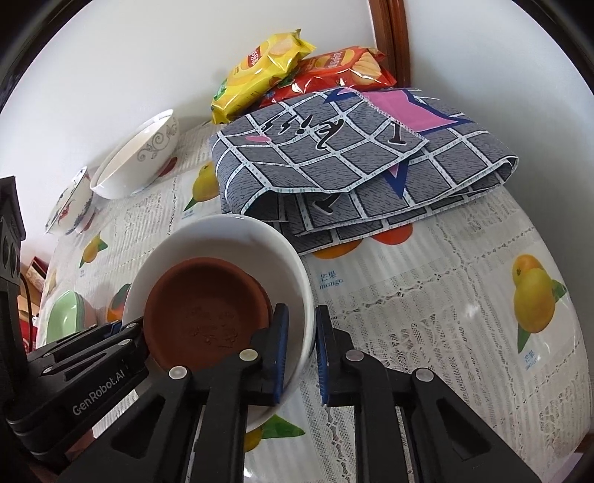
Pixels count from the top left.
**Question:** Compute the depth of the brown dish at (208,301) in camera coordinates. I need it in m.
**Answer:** 0.125 metres

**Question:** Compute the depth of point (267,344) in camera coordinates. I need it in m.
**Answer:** 0.084 metres

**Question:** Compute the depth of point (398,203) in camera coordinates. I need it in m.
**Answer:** 0.156 metres

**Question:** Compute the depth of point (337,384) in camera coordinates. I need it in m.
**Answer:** 0.066 metres

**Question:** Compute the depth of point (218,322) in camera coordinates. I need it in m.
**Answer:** 0.123 metres

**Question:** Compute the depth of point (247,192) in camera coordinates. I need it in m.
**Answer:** 0.131 metres

